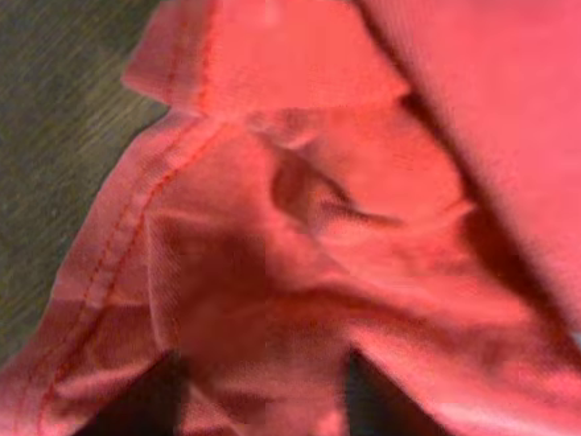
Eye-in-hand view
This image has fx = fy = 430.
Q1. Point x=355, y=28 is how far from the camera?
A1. The depth is 0.070 metres.

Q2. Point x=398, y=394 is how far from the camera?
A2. The depth is 0.073 metres.

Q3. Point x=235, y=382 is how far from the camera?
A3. The depth is 0.094 metres.

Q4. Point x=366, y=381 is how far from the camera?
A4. The depth is 0.078 metres.

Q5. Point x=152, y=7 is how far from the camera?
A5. The depth is 0.103 metres.

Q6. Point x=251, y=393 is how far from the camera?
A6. The depth is 0.094 metres.

